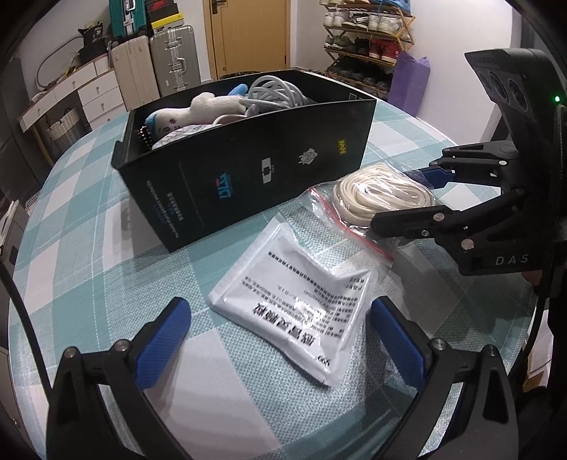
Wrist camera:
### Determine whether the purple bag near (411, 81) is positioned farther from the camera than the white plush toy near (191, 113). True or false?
True.

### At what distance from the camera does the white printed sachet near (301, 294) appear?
Approx. 4.4 inches.

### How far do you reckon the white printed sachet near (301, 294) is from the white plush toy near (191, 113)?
Approx. 6.3 inches.

